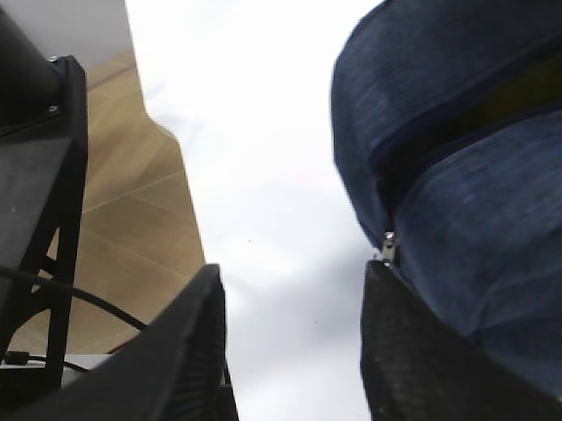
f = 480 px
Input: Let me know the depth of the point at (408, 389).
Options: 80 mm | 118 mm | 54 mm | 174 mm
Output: 80 mm
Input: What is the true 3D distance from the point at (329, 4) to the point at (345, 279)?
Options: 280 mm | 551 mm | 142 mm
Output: 280 mm
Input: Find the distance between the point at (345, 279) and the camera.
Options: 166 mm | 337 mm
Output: 337 mm
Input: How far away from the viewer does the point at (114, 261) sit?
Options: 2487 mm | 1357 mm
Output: 1357 mm
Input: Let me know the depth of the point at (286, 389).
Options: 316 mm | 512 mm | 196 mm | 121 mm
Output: 316 mm
